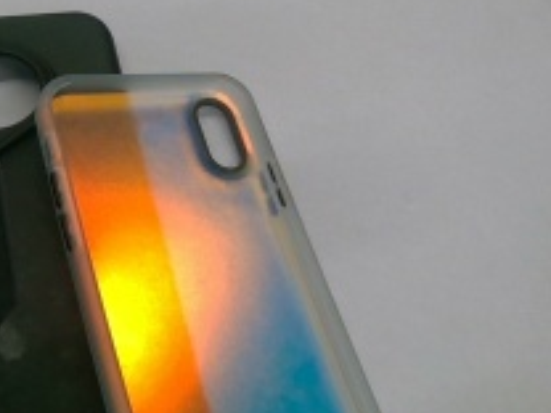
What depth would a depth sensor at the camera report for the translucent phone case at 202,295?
roughly 0.170 m
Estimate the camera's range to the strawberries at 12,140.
no strawberries visible
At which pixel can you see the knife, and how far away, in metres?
not in view
